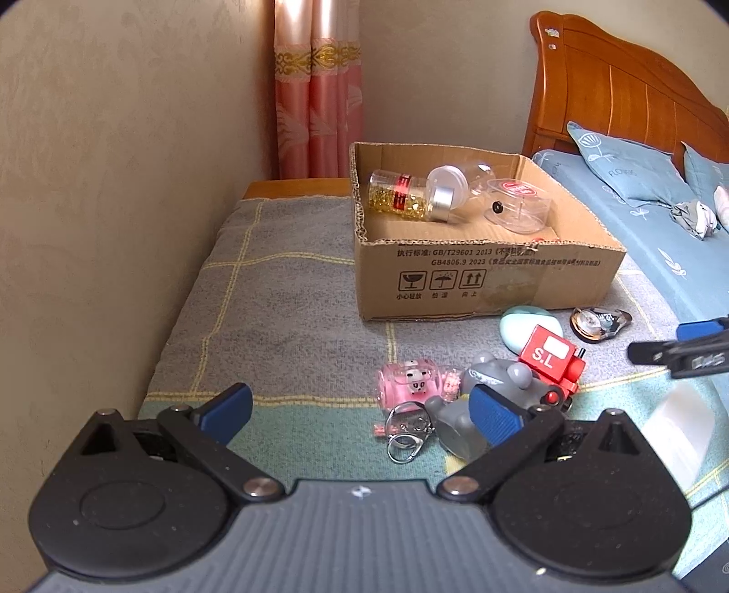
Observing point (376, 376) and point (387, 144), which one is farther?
point (387, 144)

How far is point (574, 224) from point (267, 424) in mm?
363

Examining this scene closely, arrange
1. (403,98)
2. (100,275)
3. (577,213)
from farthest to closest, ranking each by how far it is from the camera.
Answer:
(403,98), (577,213), (100,275)

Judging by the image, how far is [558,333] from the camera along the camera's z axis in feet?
0.810

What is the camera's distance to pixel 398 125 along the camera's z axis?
1.229 m

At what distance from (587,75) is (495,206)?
1224 mm

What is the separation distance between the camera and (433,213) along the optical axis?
34.6 centimetres

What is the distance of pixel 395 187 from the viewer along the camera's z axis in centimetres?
34.5

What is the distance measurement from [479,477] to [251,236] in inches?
13.73

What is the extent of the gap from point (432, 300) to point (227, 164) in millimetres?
350

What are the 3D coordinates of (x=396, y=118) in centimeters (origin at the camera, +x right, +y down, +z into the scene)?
(13.9, -75.2, 120.7)

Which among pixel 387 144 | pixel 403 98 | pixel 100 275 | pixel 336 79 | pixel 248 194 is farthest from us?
pixel 403 98

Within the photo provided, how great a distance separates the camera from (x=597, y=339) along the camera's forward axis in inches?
10.23

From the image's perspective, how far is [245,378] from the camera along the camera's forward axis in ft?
0.768

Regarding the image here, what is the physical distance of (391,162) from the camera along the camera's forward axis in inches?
16.47

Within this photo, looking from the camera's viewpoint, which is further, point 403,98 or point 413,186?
point 403,98

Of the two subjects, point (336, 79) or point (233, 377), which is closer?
point (233, 377)

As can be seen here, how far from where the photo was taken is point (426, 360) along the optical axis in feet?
0.782

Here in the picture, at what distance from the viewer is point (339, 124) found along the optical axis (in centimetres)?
68.3

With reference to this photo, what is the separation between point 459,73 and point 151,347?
1375mm

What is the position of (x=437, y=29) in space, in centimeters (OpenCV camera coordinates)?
(28.8, -104.4, 94.0)

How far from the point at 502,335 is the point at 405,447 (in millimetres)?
125

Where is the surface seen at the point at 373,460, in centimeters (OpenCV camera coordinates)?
(0.8, 9.5, 19.6)
